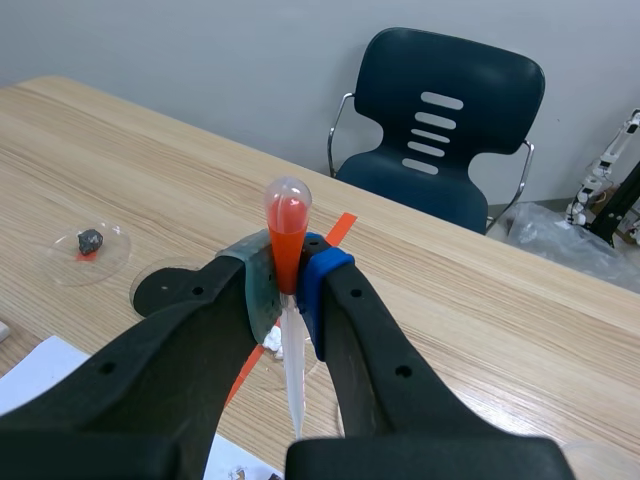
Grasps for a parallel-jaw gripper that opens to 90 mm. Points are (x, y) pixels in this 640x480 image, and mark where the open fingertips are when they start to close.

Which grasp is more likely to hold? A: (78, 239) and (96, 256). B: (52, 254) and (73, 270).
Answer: A

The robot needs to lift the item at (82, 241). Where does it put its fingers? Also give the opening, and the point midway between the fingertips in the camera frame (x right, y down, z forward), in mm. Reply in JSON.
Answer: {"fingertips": [[67, 259], [114, 232]], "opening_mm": 57, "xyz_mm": [-272, 8, 449]}

